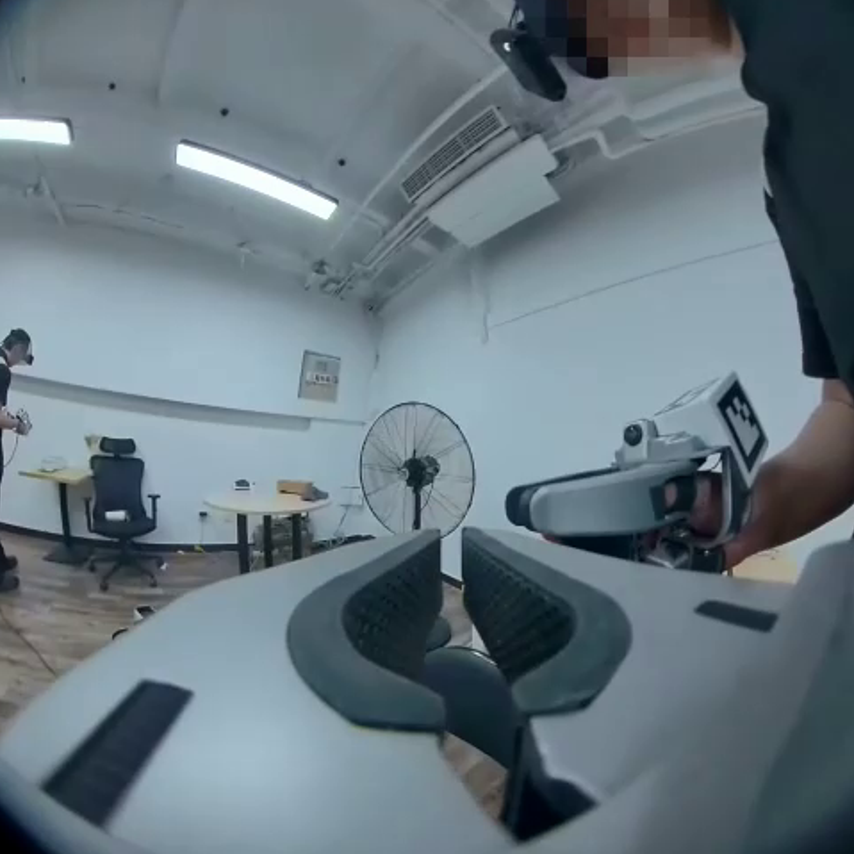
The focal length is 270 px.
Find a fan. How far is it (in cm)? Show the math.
Position in the image: (416, 464)
Endpoints: (361, 469), (473, 469)
Apparent size = 473 - 361 = 112 px
True size: about 65.1 cm
Depth = focal length * true size / apparent size = 270 * 65.1 / 112 = 156.9 cm
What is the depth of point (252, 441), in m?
2.517
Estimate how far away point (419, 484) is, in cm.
154.0
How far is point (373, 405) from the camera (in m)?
3.456
